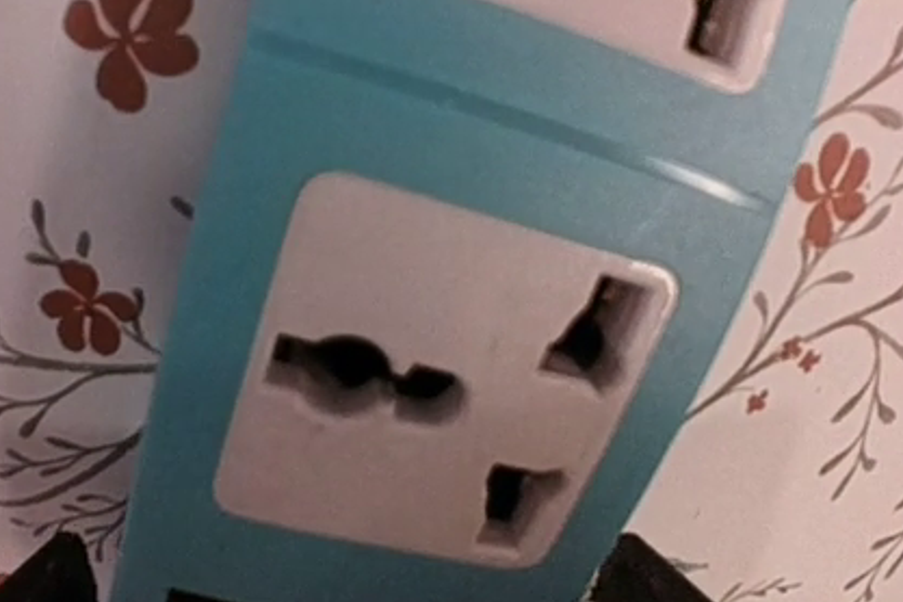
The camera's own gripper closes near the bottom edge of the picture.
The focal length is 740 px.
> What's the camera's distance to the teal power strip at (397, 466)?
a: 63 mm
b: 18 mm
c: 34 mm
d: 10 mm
a
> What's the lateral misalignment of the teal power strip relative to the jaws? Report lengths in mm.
Right 4 mm.
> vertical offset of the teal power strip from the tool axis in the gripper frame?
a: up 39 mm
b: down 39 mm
a
